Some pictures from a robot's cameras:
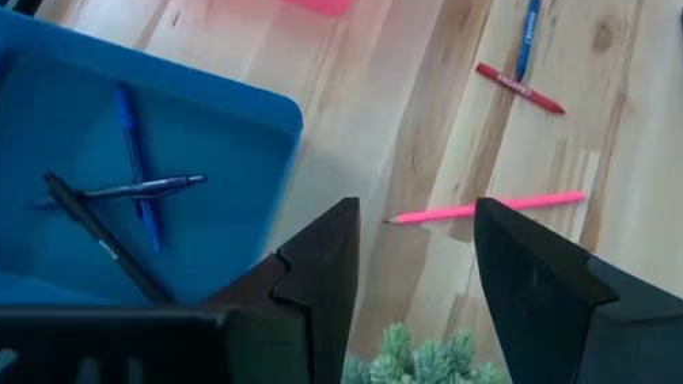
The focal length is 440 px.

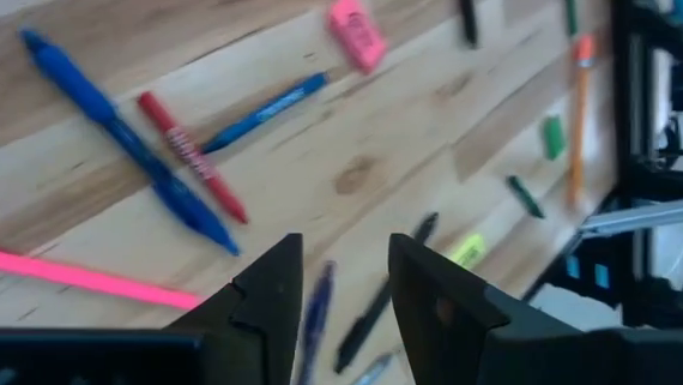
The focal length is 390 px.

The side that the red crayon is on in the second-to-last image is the right.
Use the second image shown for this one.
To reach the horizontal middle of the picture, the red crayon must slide right.
